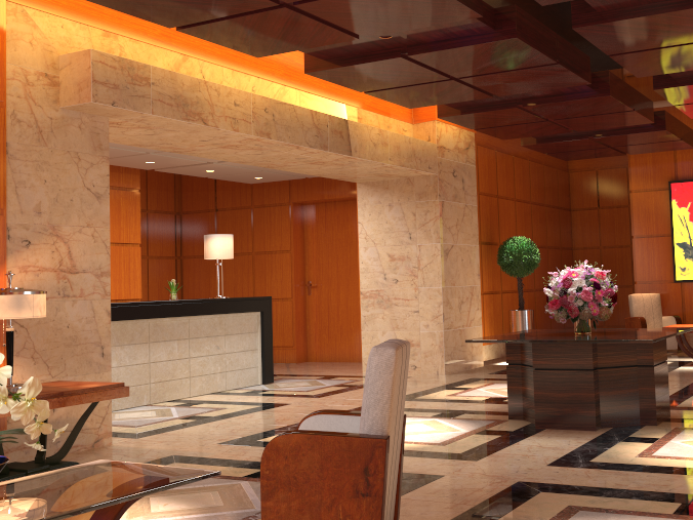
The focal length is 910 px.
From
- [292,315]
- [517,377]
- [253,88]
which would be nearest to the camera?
[517,377]

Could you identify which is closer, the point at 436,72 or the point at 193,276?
the point at 436,72

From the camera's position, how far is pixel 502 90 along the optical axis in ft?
31.5

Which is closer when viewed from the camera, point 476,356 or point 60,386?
point 60,386

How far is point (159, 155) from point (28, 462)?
554 centimetres

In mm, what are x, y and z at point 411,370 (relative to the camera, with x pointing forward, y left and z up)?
(12595, -904, -1527)

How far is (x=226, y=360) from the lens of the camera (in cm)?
1149

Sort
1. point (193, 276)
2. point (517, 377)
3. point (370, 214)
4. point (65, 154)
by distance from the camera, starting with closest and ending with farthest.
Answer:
point (65, 154), point (517, 377), point (370, 214), point (193, 276)

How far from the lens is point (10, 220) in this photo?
6956 mm

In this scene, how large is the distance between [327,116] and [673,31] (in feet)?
13.1

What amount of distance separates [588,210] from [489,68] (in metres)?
10.3

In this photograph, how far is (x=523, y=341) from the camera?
295 inches

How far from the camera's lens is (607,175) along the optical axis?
18.0m

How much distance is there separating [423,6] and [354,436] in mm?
3760

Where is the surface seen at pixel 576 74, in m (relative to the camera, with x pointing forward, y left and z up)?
(8.93, -2.31, 1.86)

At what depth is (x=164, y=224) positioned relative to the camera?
16.3 m

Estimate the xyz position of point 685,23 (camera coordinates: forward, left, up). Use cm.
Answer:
(715, -275, 192)

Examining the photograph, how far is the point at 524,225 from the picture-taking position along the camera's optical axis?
1608 centimetres

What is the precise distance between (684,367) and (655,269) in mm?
3668

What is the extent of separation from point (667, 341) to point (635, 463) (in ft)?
29.8

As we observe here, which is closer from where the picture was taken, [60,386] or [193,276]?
[60,386]

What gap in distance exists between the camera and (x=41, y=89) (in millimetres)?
7231

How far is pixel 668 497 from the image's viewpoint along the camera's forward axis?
5011mm
